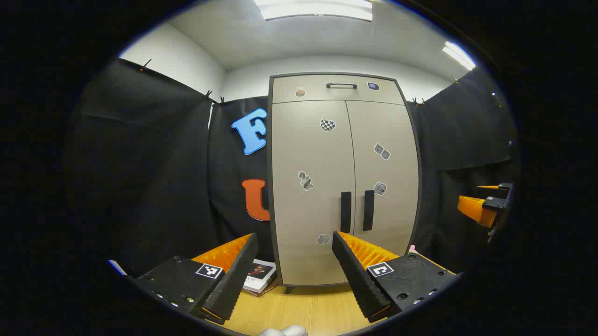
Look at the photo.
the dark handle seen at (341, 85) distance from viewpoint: 44cm
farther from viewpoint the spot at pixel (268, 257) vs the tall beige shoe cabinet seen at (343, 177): the spot at pixel (268, 257)
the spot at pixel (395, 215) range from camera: 41cm
